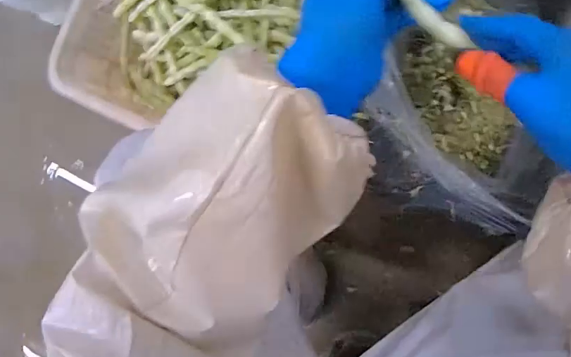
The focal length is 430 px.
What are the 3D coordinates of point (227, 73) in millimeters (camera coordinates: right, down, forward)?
(-32, -54, 223)

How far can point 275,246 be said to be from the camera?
253 millimetres

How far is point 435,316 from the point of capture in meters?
0.40

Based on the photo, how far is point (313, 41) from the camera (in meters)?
0.24

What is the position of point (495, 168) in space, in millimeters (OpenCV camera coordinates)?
(323, -13, 612)

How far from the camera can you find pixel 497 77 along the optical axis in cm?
23.3

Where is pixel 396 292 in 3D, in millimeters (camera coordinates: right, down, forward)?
(194, 210, 748)

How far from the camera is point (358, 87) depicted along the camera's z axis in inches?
10.05

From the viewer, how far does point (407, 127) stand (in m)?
0.50

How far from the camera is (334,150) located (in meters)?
0.23

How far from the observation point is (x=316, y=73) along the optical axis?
239 millimetres

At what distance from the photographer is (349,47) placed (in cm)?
24.4
